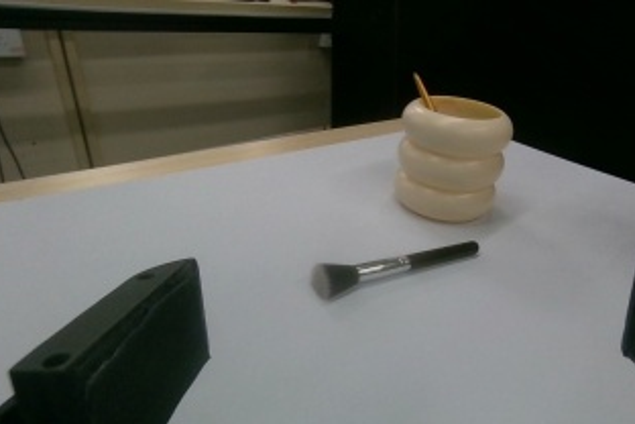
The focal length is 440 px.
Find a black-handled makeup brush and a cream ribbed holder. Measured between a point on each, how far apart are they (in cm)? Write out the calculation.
Black-handled makeup brush: pixel (393, 268), depth ≈ 33.2 cm
Cream ribbed holder: pixel (452, 155), depth ≈ 38.5 cm
Offset in the image plane ≈ 10.9 cm
Depth offset = 38.5 − 33.2 = 5.3 cm
Distance = √(offset in the image plane² + depth offset²) = √(10.9² + 5.3²) = 12.1 cm
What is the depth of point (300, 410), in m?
0.227
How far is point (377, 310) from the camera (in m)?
0.302
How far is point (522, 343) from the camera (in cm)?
28.9
